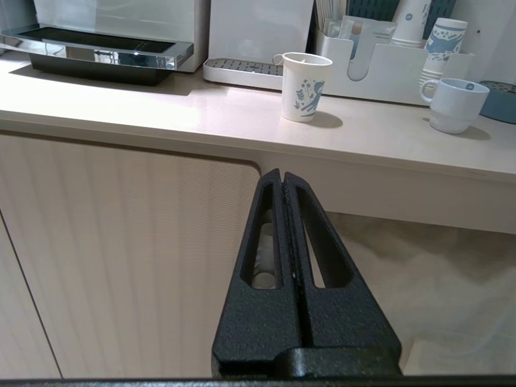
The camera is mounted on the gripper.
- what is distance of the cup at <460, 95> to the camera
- around 541 mm
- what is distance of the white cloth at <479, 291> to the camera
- around 744 mm
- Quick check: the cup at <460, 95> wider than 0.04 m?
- yes
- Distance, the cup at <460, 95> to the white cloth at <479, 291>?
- around 440 mm
